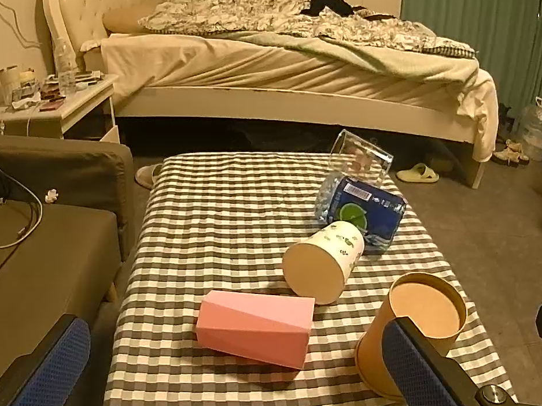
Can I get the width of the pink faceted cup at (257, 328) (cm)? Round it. 6 centimetres
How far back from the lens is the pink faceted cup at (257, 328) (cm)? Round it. 28 centimetres
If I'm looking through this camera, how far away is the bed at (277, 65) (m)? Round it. 1.36 metres
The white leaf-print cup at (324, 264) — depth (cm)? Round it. 34 centimetres
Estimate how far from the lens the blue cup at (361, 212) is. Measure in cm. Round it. 42 centimetres
